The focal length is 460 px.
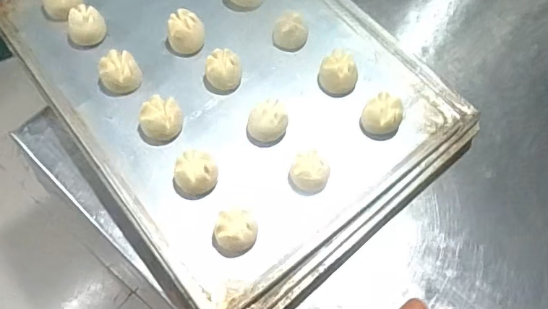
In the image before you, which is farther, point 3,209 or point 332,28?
point 3,209

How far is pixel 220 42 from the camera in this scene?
1.733 ft

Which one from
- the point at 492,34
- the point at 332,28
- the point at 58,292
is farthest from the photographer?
the point at 58,292

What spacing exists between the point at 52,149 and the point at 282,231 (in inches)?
10.55

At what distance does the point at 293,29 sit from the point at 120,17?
208mm

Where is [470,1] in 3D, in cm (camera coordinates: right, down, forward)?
(25.5, -19.9, 60.2)

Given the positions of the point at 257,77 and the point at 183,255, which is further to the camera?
the point at 257,77

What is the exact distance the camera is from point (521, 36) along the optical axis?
58.9 centimetres

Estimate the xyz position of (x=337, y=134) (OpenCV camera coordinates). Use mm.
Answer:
(68, -22, 491)

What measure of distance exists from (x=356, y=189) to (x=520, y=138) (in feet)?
0.72

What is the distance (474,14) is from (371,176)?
28.9 cm

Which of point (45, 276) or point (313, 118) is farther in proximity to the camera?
point (45, 276)

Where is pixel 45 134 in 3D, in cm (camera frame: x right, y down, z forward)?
(-25.3, -2.2, 50.7)

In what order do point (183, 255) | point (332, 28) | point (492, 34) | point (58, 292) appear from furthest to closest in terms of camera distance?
point (58, 292) → point (492, 34) → point (332, 28) → point (183, 255)

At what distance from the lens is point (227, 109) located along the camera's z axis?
497 millimetres

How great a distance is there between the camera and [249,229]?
0.42 metres

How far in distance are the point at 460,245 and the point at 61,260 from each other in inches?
43.39

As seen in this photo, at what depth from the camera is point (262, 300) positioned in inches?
16.62

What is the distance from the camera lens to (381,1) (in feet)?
1.99

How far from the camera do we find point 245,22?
1.775 ft

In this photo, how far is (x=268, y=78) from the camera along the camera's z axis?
0.51 metres

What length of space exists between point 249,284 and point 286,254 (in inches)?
1.76

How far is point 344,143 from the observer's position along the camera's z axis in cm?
48.6
